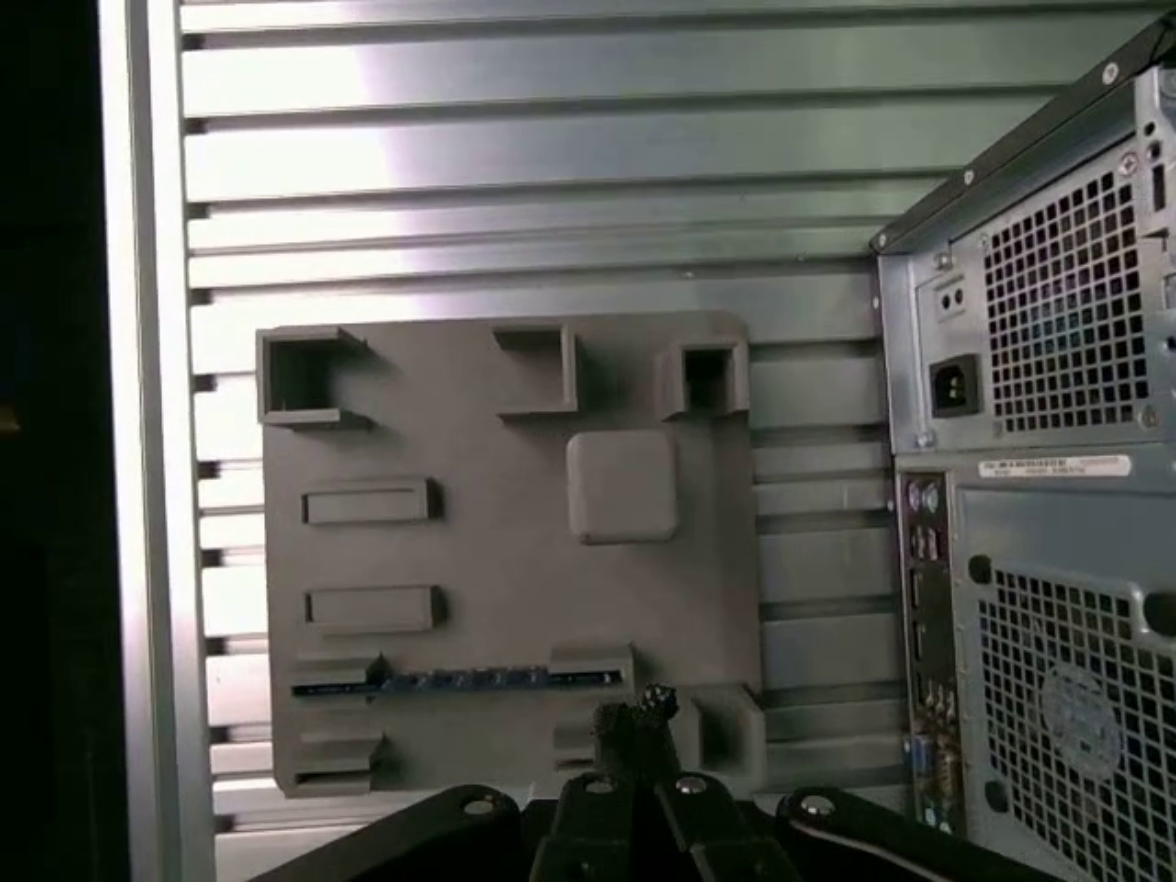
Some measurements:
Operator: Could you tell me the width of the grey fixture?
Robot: 0.220 meters.
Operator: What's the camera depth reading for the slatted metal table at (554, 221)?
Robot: 0.336 meters.
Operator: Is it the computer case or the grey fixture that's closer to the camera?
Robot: The computer case.
